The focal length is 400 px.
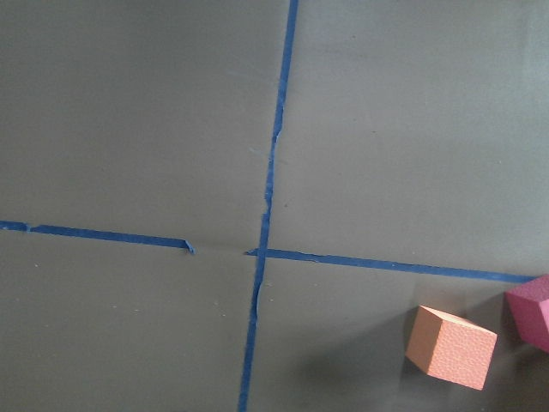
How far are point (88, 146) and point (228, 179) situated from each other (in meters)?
0.165

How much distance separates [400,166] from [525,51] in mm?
209

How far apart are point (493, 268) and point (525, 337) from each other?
0.086 m

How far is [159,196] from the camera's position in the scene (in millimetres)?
458

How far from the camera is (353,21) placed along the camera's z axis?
471 millimetres

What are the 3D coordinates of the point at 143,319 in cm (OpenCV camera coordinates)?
(-15.1, 13.2, 45.5)

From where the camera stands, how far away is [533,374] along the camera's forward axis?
1.544ft

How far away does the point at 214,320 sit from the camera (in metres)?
0.458

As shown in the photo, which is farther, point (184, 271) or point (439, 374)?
point (184, 271)

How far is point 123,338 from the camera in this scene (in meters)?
0.454

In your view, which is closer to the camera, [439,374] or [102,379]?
[439,374]

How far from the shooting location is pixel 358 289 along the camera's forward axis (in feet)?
1.526

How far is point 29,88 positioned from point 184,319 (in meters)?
0.319

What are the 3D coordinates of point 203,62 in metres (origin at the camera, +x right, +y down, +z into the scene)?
(-0.084, -0.166, 0.463)

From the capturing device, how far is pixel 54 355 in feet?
1.477

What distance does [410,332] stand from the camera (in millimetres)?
466

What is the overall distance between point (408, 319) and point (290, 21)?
378mm

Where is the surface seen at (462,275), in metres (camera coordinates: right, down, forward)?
(0.222, 0.084, 0.470)

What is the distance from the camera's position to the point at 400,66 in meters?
0.472

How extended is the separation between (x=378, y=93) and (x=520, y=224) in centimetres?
23.1
